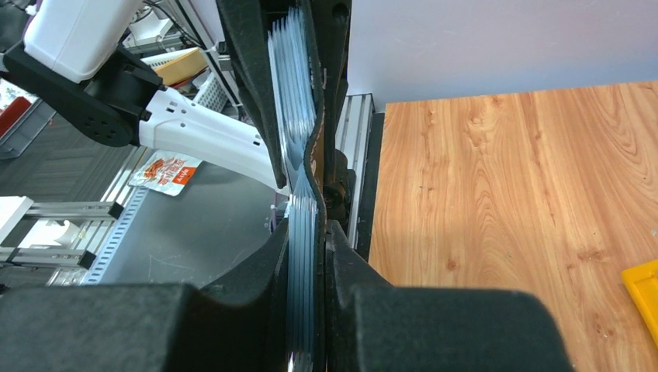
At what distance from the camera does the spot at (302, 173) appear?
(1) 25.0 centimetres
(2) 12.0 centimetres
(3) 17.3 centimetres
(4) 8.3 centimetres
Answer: 2
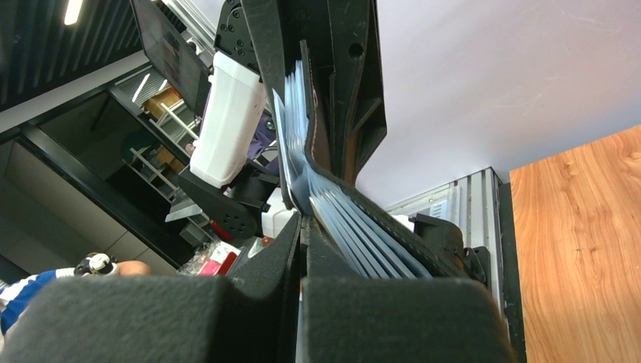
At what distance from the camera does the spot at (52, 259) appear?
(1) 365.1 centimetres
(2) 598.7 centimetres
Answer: 1
